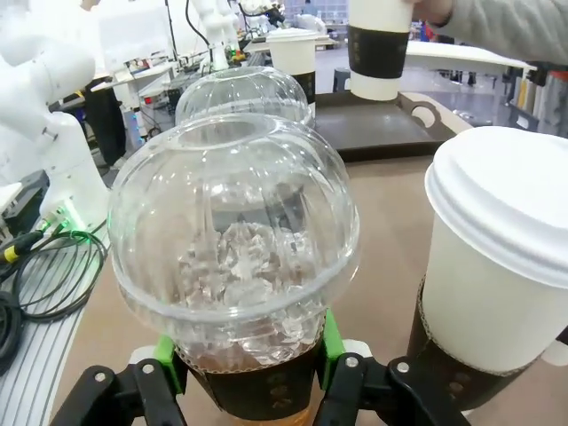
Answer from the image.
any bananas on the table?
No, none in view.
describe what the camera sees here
A gripper with green pads holds a sleeved clear cup of ice with a dome lid, with white lidded paper cups and a dark tray on a brown surface, a hand lifting one cup, and a white robot arm on the left.
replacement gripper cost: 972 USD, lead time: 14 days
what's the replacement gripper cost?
The replacement gripper costs 972 USD.
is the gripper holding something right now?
Yes, it has a clear cup with a dome lid between its green-padded fingers.
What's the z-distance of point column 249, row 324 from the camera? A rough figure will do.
82 millimetres
